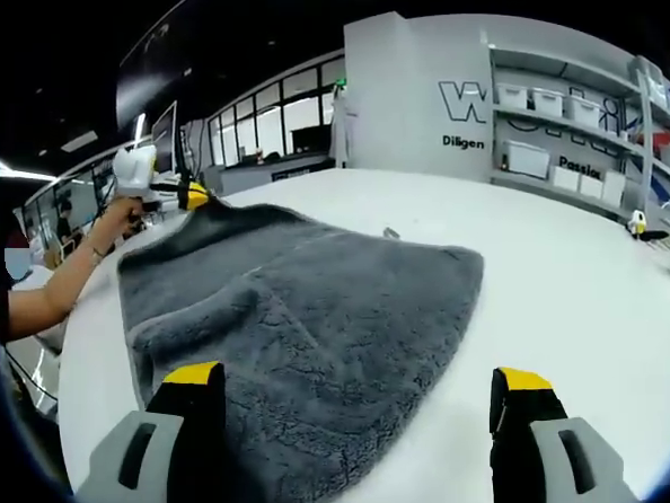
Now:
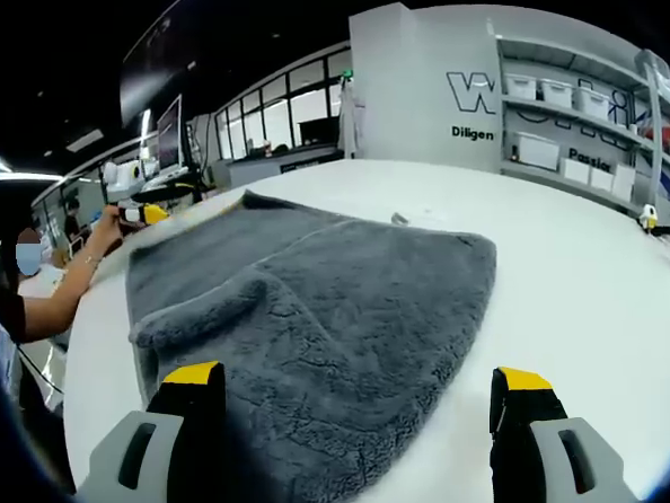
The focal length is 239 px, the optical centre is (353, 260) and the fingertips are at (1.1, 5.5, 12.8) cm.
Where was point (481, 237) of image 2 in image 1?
[468, 250]
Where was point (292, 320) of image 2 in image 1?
[282, 329]
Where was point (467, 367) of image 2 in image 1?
[448, 375]
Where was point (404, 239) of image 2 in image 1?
[393, 252]
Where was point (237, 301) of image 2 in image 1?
[230, 310]
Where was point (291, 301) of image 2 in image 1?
[281, 311]
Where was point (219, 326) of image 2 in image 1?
[212, 334]
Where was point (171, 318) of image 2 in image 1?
[167, 324]
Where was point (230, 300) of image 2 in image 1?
[223, 308]
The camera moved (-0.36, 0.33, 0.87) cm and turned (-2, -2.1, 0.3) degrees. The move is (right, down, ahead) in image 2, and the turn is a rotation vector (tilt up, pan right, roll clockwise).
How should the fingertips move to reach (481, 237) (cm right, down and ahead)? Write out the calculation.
Same point in image 1: (468, 250)
Lens distortion: too large to triangulate
Estimated depth ≈ 24.4 cm
Right of the camera ≈ 14.6 cm
Down from the camera ≈ -2.6 cm
From the fingertips = (right, down, depth) − fingertips = (14.6, -2.6, 24.4) − (1.1, 5.5, 12.8) = (13.5, -8.1, 11.6) cm
Between the fingers? no
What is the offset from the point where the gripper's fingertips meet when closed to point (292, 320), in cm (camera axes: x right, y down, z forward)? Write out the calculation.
Same point in image 1: (282, 329)
Lens distortion: small
Without the rotation = (282, 329) rotated by (2, 2.1, -0.3) degrees = (292, 320)
Parallax in x = 292 − 292 = 0 px, too small to triangulate
Estimated depth ≈ 16.7 cm
Right of the camera ≈ -4.4 cm
Down from the camera ≈ 4.4 cm
From the fingertips = (right, down, depth) − fingertips = (-4.4, 4.4, 16.7) − (1.1, 5.5, 12.8) = (-5.5, -1.1, 3.9) cm
Between the fingers? no
